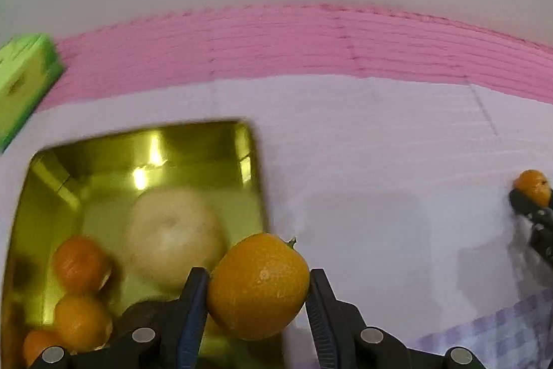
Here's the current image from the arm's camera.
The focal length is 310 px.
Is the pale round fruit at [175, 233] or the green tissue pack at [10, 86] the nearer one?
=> The pale round fruit.
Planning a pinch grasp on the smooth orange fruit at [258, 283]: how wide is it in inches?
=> ~1.4 in.
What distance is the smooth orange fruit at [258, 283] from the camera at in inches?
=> ~4.1 in.
